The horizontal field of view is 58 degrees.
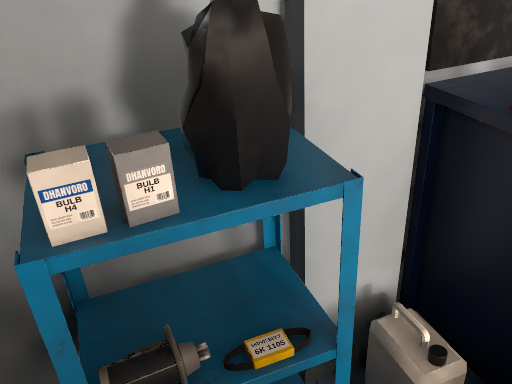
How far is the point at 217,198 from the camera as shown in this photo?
2.503 feet

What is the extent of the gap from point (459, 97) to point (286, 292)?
0.673m

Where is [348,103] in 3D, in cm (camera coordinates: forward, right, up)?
(113.5, 22.6, 21.6)

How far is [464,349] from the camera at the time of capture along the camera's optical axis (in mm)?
1489

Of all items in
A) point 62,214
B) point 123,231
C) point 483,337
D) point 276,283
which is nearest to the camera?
point 62,214

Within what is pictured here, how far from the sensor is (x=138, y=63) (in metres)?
1.006

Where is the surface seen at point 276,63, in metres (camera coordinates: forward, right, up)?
(0.726, 0.032, 0.200)

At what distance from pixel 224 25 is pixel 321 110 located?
48.4 cm

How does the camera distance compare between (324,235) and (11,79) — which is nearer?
(11,79)

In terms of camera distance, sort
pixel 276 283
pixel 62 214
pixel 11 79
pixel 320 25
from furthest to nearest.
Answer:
pixel 276 283 → pixel 320 25 → pixel 11 79 → pixel 62 214

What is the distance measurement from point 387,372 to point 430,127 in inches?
28.20

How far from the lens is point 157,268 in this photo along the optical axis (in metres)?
1.264

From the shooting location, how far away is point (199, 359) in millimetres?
930

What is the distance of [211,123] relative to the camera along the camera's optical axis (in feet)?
2.375

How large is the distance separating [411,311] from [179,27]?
3.399 ft

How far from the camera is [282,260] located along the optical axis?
1251mm

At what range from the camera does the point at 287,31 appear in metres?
1.085

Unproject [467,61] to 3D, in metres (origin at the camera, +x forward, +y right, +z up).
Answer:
(1.316, 0.598, 0.369)

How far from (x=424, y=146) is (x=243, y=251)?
62.0 cm

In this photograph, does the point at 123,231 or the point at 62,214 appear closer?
the point at 62,214

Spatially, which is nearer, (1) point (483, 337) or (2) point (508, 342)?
(2) point (508, 342)

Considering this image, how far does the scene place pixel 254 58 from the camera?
2.253ft

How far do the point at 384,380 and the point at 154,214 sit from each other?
0.995 m
